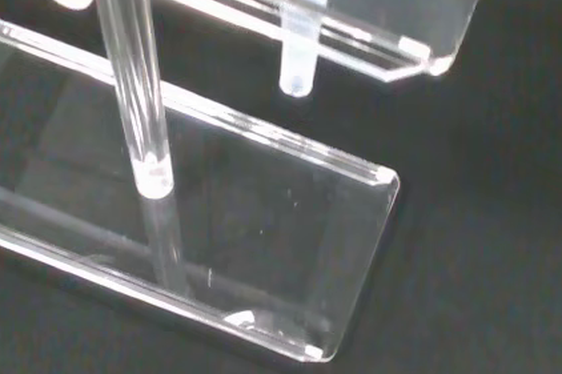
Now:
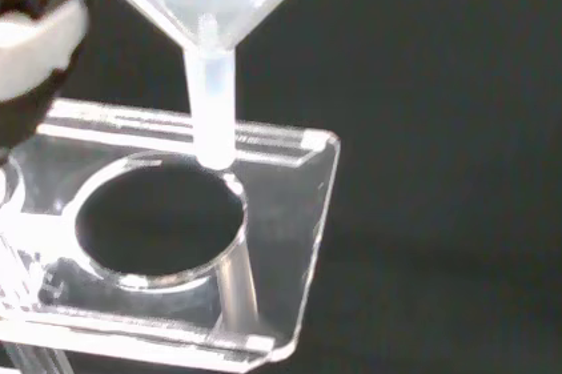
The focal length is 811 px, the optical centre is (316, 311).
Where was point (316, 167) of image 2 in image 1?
out of view
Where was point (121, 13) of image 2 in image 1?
out of view
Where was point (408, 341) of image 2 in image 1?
[493, 116]
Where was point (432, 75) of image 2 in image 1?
out of view
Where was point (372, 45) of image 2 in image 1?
out of view
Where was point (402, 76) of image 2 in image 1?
out of view
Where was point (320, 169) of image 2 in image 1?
out of view
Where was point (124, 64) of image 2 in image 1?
out of view
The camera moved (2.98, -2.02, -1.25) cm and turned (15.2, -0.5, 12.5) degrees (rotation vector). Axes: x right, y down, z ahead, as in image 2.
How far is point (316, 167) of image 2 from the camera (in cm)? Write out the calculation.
Same point in image 1: out of view, so can't triangulate
Estimated depth ≈ 21.6 cm
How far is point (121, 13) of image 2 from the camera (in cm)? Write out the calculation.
Same point in image 1: out of view, so can't triangulate
Estimated depth ≈ 57.2 cm
